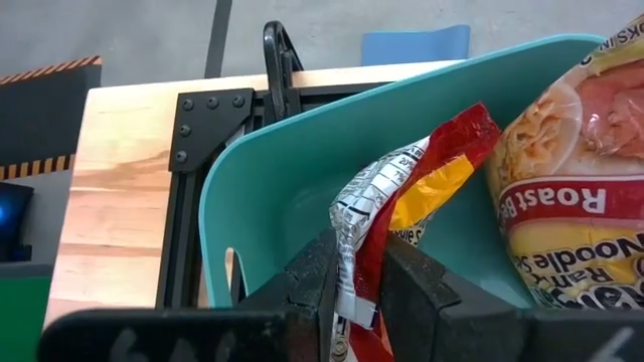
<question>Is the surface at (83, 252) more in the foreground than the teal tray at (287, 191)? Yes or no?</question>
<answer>no</answer>
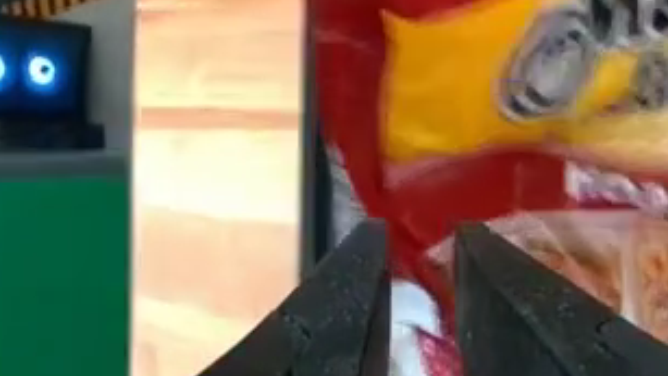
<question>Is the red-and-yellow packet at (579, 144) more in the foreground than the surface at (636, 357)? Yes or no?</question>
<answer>no</answer>
